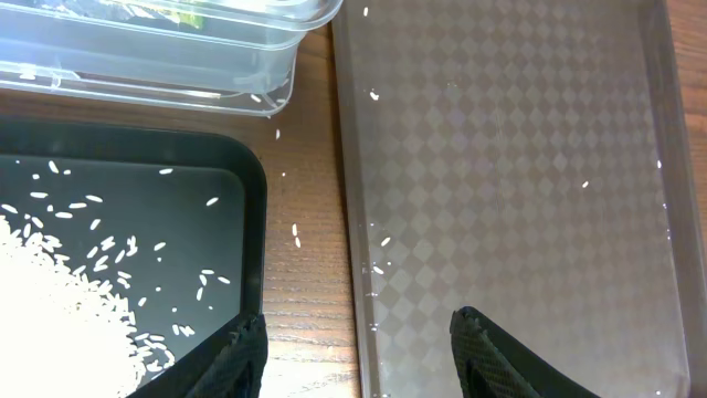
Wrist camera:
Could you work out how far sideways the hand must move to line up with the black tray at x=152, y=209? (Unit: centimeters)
10.9 centimeters left
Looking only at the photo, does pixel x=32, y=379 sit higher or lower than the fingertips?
lower
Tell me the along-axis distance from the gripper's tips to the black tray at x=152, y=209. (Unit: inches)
~3.9 inches
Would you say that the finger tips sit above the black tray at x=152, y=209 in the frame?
no
